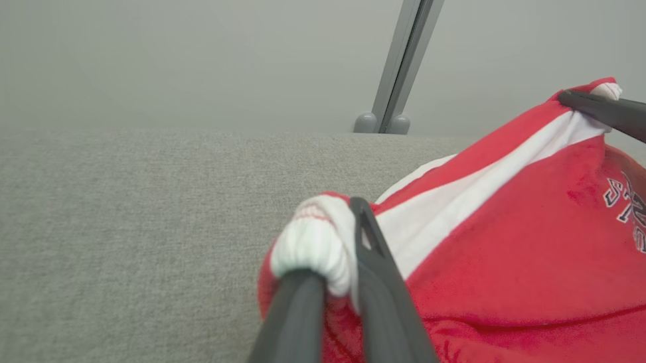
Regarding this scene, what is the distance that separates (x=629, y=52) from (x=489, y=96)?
0.978 feet

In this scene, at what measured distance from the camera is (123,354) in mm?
117

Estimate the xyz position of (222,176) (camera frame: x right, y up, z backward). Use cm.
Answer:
(-6.1, 0.3, -20.6)

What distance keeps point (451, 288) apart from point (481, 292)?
0.016 meters

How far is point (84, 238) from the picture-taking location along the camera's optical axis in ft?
0.502

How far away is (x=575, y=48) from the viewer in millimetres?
553

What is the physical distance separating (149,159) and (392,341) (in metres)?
0.197

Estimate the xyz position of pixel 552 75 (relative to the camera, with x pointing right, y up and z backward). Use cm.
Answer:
(43.8, 20.4, -58.5)

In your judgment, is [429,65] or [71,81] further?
[429,65]

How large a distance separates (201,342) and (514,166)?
19.0 centimetres

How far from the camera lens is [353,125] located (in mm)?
588

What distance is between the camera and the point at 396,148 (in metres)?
0.275

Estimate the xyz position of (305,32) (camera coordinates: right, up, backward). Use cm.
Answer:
(-2.4, 21.4, -47.3)

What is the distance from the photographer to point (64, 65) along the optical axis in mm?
451

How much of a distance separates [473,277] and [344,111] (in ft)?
1.488

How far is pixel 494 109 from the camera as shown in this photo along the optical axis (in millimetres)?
619

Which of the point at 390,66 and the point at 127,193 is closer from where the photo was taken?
the point at 127,193

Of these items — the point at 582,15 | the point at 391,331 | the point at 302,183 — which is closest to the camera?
the point at 391,331

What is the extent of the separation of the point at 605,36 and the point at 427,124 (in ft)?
1.179

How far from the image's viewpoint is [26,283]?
132 mm

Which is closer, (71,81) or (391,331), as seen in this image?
(391,331)

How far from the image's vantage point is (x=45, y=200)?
168 millimetres

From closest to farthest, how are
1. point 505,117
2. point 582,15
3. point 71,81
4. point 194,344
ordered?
point 194,344 < point 71,81 < point 582,15 < point 505,117
